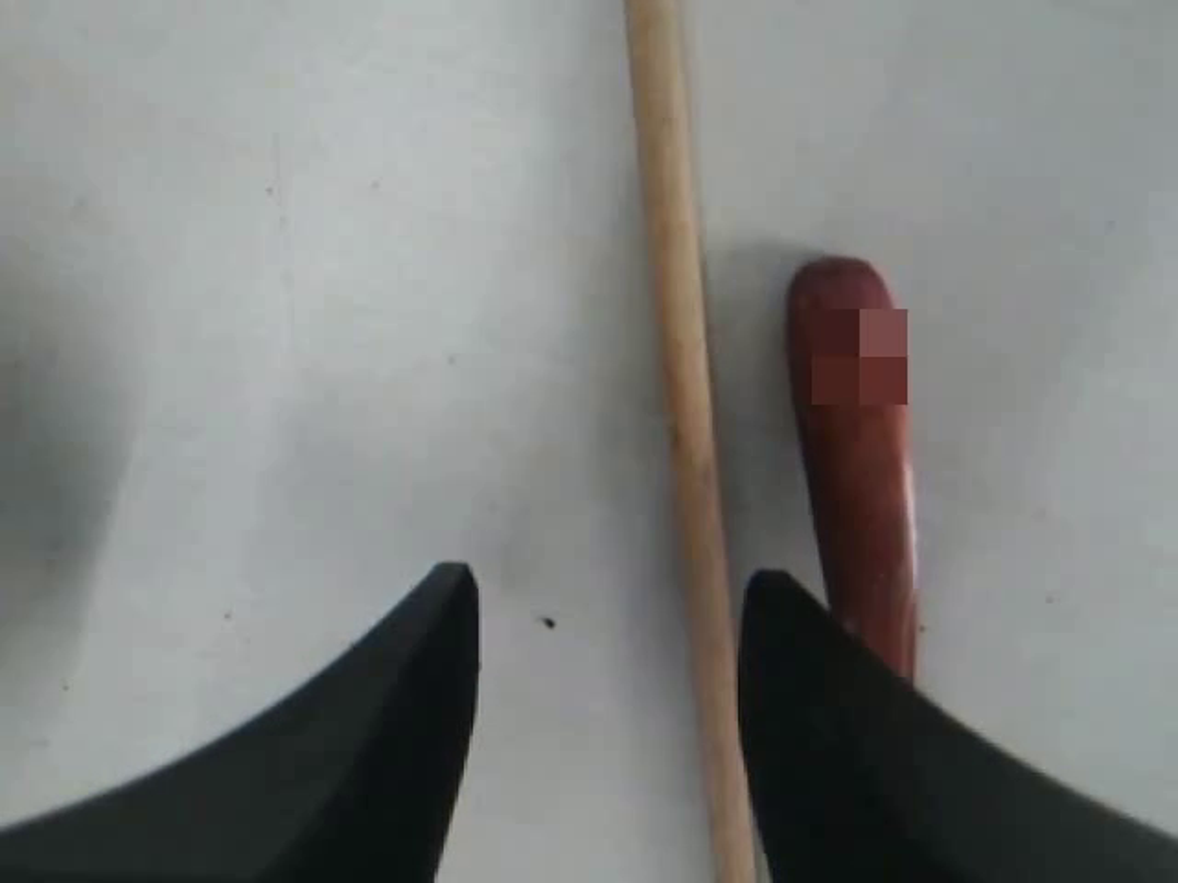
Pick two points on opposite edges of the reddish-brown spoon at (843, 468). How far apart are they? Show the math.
Real size ≈ 1.6 cm
Edge pixels: (805, 470), (911, 466)
Apparent size = √((911 - 805)² + (470 - 466)²) = 106 px
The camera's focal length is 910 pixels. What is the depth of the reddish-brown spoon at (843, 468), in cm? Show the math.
Depth = focal length · real size / apparent size = 910 · 1.6 / 106 = 13.7 cm
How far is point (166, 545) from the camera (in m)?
0.141
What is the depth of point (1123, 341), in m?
0.133
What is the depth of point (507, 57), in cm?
12.4
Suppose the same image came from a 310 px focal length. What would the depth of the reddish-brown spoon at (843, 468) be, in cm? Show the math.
Depth = focal length · real size / apparent size = 310 · 1.6 / 106 = 4.7 cm
